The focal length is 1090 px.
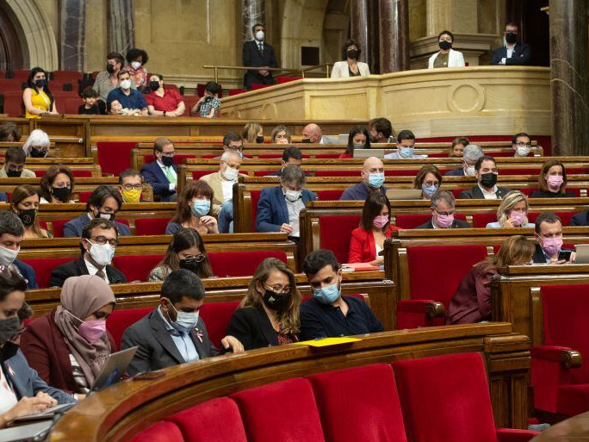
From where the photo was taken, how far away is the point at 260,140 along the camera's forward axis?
9.77 metres

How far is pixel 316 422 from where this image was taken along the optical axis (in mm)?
2823

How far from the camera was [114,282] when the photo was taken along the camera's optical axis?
4.75 meters

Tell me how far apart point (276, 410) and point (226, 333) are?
52.9 inches

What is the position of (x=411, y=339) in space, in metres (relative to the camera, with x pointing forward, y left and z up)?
(3.31, -0.36, -0.36)

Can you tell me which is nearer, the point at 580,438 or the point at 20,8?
the point at 580,438

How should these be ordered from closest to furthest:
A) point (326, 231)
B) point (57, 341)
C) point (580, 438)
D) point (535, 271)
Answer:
point (580, 438) → point (57, 341) → point (535, 271) → point (326, 231)

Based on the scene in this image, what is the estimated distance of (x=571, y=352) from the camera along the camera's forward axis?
4266 mm

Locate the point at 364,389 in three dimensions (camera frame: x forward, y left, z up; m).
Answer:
(3.02, -0.20, -0.47)

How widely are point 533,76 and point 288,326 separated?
27.2 ft

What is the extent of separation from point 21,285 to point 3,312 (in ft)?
0.29

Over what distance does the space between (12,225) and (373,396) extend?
207cm

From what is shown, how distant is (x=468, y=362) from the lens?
11.1ft

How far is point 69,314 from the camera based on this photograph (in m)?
3.59

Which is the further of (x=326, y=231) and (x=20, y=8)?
(x=20, y=8)

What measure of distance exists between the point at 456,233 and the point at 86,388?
2.63m

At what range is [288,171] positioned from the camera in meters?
6.75

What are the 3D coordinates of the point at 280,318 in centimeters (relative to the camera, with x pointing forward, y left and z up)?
(413, 5, -37)

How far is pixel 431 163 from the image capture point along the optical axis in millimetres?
8887

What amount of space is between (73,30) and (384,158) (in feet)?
29.2

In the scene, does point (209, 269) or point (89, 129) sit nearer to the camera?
point (209, 269)

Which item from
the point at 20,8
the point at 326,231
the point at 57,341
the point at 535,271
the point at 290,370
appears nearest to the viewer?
the point at 290,370

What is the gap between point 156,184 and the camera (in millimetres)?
8079
